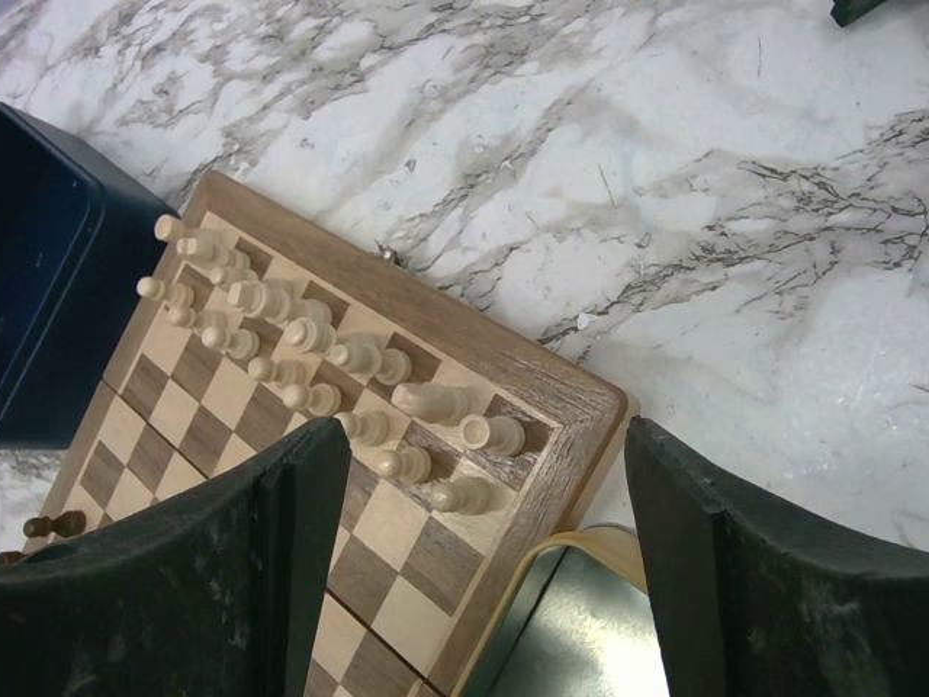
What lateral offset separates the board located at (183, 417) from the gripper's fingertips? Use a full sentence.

Compared with the fingertips, the board located at (183, 417) sits off to the side by 171 millimeters to the left.

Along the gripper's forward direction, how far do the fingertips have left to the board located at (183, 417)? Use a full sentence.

The forward distance from the fingertips along the tool axis to the board located at (183, 417) is 113 millimeters.

